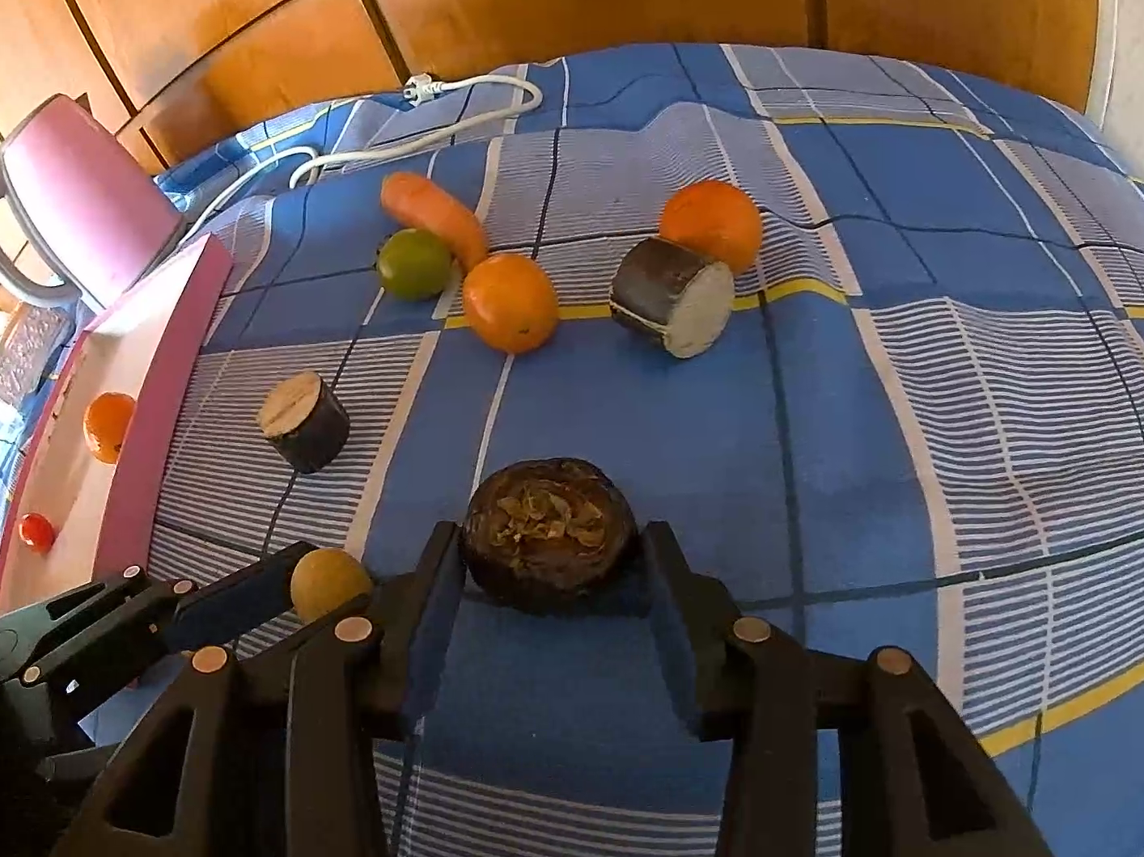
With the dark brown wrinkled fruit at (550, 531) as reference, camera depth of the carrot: farther.
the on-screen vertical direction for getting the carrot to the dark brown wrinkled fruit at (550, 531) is down
